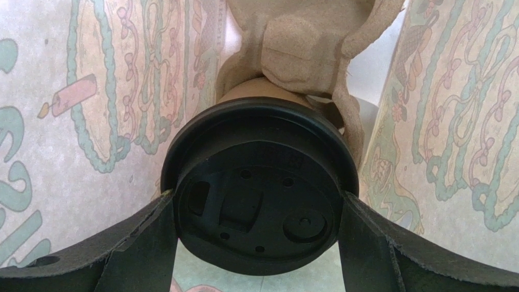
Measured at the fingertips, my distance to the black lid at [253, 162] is 3 centimetres.
